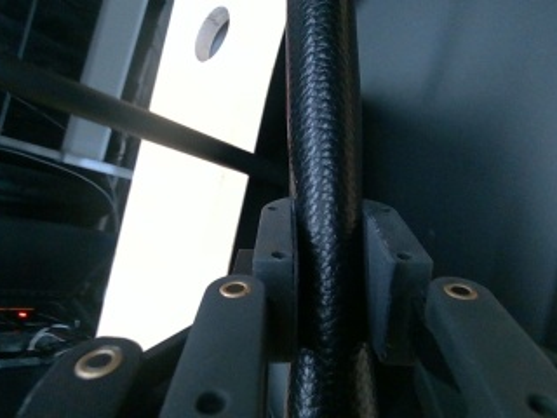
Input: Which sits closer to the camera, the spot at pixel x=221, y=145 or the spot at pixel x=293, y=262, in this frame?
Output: the spot at pixel x=293, y=262
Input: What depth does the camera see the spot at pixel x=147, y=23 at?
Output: 1306mm
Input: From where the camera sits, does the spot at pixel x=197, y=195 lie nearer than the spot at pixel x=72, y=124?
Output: yep
